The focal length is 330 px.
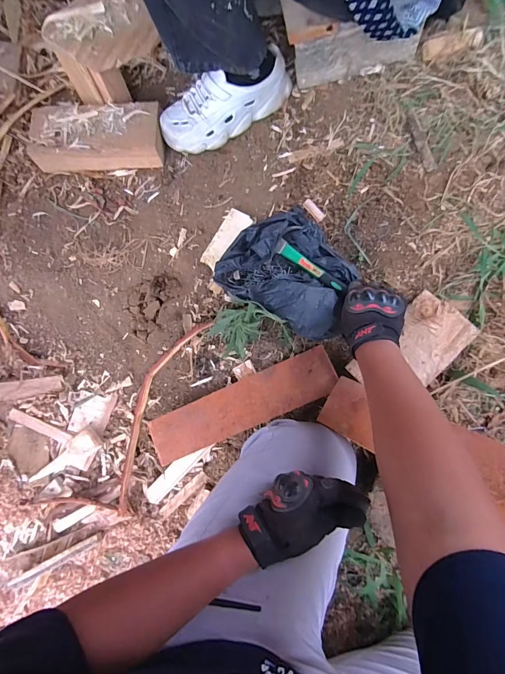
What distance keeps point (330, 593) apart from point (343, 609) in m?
0.304

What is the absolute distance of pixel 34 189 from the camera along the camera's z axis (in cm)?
71.8

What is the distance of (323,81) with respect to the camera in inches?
27.35

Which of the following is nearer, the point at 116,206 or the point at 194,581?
the point at 194,581

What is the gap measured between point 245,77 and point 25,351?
0.729 metres

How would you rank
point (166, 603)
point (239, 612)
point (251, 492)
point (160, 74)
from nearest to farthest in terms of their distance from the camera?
point (166, 603), point (239, 612), point (251, 492), point (160, 74)

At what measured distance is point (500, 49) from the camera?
0.594m

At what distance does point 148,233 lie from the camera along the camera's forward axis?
27.77 inches

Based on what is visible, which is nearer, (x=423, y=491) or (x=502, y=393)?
(x=423, y=491)

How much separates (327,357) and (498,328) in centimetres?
29.6

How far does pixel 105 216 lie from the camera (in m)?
0.708

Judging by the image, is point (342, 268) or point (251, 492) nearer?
point (251, 492)

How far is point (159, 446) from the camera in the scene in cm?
67.0

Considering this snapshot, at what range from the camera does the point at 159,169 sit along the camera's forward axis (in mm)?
713

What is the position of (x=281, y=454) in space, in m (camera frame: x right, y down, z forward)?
(0.046, 0.186, 0.522)

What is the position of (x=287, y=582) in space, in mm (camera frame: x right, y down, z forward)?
(46, 318, 429)

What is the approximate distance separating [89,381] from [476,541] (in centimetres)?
73.1

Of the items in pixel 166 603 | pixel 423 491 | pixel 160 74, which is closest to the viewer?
pixel 423 491

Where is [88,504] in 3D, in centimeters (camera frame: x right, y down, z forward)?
(-36.4, 37.3, 73.7)

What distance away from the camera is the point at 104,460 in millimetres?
748

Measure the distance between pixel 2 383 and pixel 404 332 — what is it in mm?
826

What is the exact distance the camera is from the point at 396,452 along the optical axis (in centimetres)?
35.0

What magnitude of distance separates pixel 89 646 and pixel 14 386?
0.574 meters
